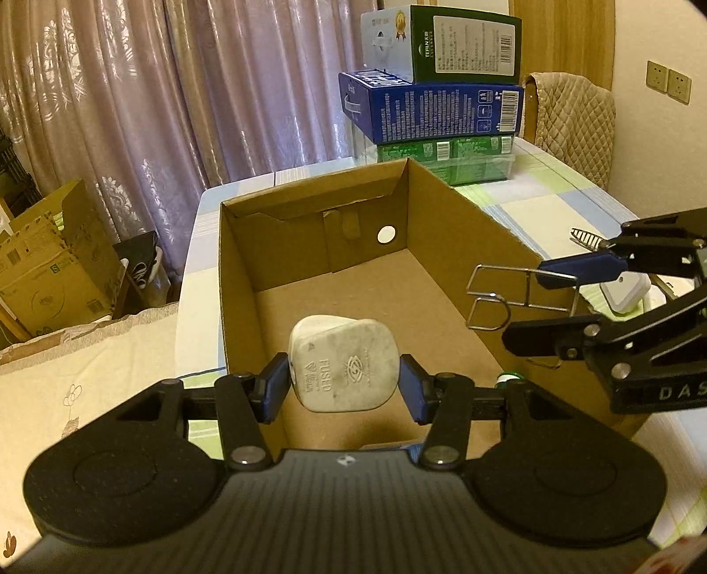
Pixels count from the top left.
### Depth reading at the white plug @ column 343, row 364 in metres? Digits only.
0.138

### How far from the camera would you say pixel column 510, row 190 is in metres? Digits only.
0.536

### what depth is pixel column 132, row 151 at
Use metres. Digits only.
1.183

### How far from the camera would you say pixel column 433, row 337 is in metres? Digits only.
0.324

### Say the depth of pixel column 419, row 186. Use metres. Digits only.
0.344

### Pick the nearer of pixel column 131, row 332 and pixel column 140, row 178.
pixel column 131, row 332

